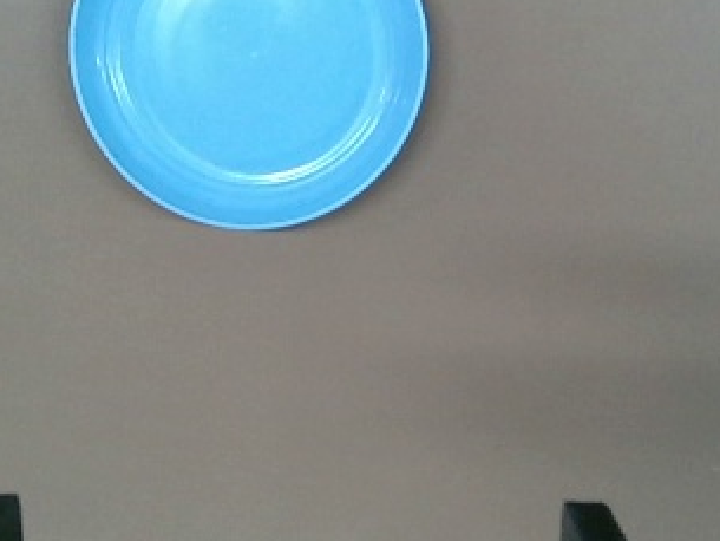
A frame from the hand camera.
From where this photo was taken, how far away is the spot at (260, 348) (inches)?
~22.4 in
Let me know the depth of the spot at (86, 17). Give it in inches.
~19.6 in
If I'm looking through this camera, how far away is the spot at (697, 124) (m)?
~0.534 m
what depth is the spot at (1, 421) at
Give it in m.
~0.582 m
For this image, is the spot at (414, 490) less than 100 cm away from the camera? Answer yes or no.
yes
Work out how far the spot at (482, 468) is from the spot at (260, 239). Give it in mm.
~203 mm
